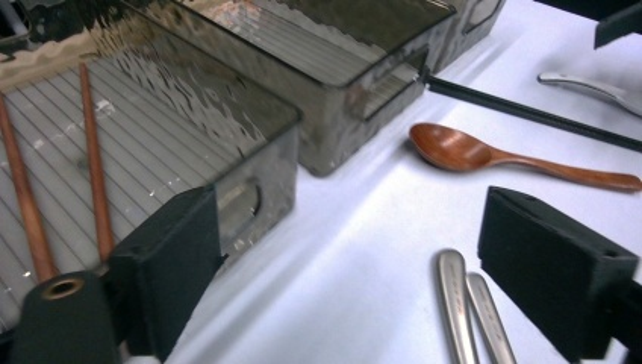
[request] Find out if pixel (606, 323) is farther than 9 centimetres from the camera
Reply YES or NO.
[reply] NO
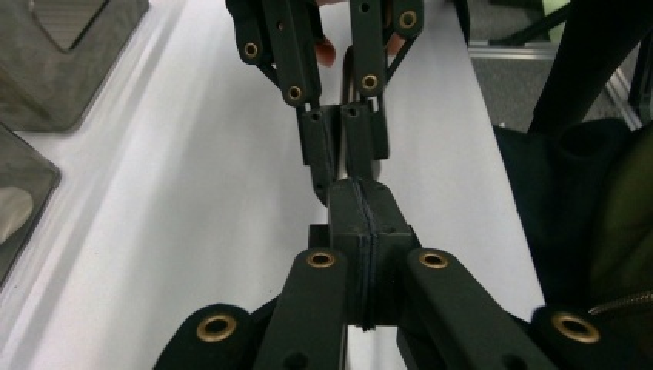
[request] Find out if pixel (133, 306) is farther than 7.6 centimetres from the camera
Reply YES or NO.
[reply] YES
